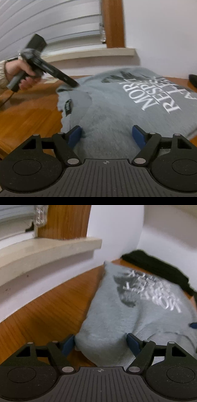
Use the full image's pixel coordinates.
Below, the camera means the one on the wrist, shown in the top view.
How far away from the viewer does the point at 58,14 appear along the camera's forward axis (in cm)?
41.7

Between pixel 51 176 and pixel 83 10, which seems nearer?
pixel 51 176

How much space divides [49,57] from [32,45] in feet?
0.69

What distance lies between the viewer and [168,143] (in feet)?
0.24

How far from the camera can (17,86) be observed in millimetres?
246

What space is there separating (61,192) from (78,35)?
1.781 ft

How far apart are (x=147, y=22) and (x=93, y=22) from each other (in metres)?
0.22

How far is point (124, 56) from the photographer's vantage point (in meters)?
0.41

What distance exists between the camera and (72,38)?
1.546 ft

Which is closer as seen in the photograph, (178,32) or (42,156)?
(42,156)

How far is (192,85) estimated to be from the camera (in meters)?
0.32

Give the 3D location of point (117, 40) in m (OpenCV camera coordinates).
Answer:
(0.069, -0.222, 0.386)

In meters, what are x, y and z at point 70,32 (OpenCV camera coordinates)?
(-0.137, -0.310, 0.458)

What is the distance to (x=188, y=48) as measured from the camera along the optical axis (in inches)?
12.67

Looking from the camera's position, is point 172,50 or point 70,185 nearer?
point 70,185

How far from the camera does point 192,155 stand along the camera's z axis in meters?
0.05

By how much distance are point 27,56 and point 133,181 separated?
0.979 ft
